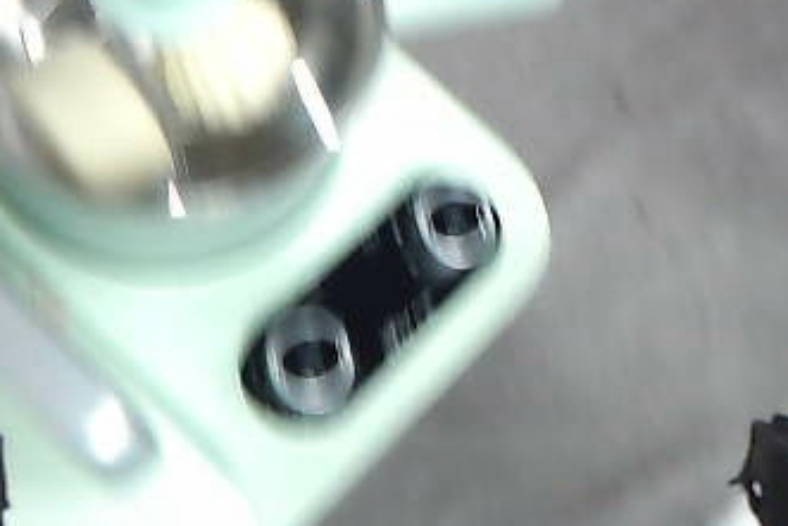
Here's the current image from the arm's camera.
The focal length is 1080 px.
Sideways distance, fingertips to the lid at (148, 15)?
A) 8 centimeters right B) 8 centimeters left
B)
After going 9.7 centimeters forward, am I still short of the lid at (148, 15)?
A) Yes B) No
A)
